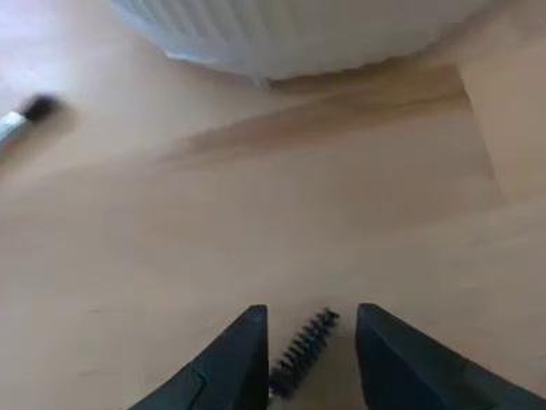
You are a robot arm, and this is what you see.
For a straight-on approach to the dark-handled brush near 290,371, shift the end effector 7 mm left and 9 mm down.
